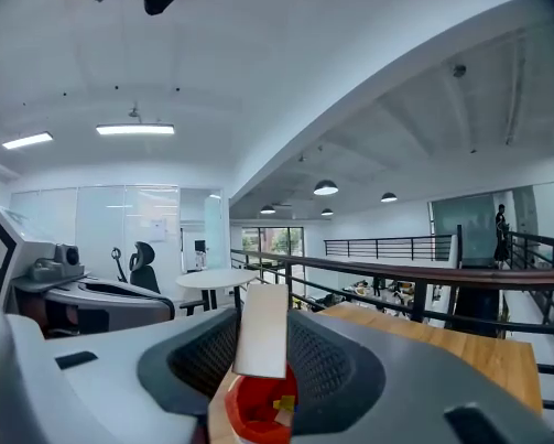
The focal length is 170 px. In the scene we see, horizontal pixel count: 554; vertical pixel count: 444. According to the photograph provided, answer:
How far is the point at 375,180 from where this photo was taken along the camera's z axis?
6.164 meters

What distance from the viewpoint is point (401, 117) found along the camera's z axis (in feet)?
9.802

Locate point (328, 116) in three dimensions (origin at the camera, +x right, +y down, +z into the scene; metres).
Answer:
(0.440, -0.884, 1.252)

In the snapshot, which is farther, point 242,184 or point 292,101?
point 242,184

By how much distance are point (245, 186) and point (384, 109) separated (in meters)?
3.353

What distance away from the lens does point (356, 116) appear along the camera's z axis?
3.158 metres

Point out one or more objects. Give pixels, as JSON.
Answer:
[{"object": "red container", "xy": [260, 433]}]

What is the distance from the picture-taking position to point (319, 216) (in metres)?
7.516

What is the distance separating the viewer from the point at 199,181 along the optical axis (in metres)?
3.372

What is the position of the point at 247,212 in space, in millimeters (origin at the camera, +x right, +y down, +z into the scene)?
(-1189, -405, 6567)

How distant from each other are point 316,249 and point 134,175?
7.392 m

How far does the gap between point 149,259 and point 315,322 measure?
1.320m

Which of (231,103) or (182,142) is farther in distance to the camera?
(182,142)

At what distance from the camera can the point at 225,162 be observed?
12.078 ft

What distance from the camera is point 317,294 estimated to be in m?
6.538

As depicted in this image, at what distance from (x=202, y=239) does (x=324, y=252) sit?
563.4cm

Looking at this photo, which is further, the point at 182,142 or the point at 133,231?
the point at 182,142

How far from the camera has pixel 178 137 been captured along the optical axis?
3.070 meters
